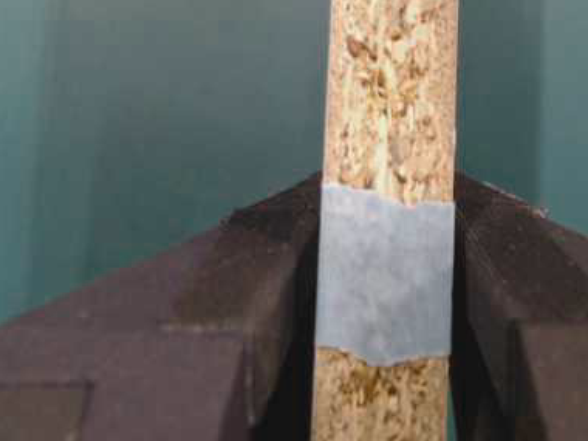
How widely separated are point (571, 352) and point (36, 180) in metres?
0.122

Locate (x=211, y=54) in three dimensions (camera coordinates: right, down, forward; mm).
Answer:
(-15, -31, 181)

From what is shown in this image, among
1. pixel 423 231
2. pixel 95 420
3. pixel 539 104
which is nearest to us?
pixel 95 420

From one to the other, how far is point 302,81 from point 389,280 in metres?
0.071

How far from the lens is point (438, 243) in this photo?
119 millimetres

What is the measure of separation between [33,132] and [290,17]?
5.1cm

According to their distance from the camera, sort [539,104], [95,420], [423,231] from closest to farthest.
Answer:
1. [95,420]
2. [423,231]
3. [539,104]

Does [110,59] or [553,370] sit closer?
[553,370]

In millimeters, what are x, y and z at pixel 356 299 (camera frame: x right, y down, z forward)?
(7, 9, 118)

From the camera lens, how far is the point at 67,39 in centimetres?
18.4

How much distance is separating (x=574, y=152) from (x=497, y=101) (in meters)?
0.017

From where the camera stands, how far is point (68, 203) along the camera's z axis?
179 millimetres

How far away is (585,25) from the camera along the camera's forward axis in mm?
179

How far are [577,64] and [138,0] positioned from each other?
8.3cm

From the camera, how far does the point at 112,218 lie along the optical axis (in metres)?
0.178

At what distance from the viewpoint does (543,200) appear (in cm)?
17.5

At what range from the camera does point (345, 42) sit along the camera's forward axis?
0.403 feet

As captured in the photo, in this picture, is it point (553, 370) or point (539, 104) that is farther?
point (539, 104)

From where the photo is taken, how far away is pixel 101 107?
0.182m

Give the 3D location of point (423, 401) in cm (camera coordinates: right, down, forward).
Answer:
(1.5, 2.1, 11.7)

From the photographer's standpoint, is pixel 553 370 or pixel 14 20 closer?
pixel 553 370

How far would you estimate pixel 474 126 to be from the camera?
0.177 m
